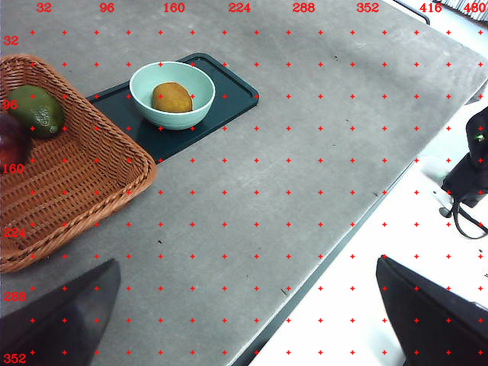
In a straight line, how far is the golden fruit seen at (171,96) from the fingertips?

That's about 0.423 m.

